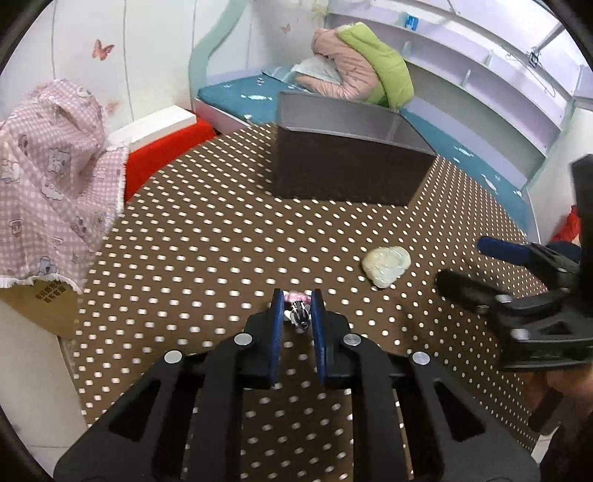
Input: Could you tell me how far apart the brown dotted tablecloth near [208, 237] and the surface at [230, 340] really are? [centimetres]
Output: approximately 10.5 cm
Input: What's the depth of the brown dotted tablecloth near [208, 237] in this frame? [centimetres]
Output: approximately 16.5 cm
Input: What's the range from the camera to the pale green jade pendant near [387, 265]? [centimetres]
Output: approximately 16.1 cm
